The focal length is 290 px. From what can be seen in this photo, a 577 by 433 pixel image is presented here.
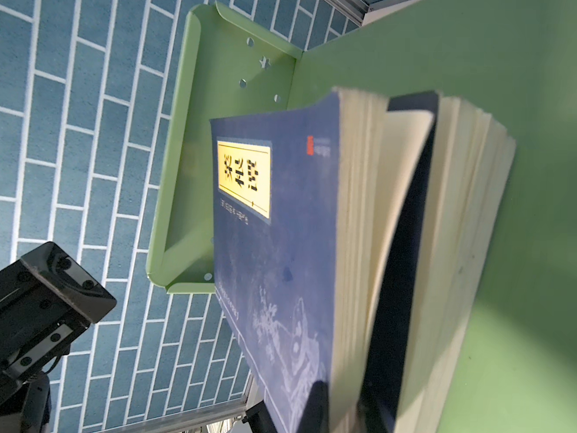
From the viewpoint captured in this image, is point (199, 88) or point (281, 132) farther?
point (199, 88)

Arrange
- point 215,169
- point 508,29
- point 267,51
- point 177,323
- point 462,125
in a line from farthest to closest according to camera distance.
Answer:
point 177,323
point 267,51
point 215,169
point 508,29
point 462,125

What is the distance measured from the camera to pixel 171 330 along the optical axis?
2.386 ft

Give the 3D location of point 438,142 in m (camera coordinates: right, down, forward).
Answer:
(0.039, -0.018, 0.071)

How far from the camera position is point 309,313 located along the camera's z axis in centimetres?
10.2

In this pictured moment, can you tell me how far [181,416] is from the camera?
80.6 centimetres

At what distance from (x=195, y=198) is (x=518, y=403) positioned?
0.228 meters

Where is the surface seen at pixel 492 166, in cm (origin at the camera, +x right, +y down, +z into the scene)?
(6.7, -1.5, 8.8)

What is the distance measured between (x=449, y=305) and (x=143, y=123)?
61.0 cm

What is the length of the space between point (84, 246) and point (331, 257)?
2.126 feet

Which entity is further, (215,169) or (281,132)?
(215,169)

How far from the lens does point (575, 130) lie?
82 mm

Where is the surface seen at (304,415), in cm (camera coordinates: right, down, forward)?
(0.5, 5.1, 7.9)

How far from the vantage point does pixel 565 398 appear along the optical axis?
0.075m

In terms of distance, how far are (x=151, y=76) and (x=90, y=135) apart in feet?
0.449

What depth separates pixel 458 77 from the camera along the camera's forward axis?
12.3cm

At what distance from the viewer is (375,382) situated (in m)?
0.092

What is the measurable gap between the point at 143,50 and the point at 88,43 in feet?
0.233

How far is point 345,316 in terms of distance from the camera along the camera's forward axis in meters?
0.075

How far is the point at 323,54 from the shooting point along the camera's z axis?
8.83 inches

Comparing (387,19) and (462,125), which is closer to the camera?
(462,125)

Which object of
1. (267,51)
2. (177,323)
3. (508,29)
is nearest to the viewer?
(508,29)

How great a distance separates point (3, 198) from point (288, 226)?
60.8cm
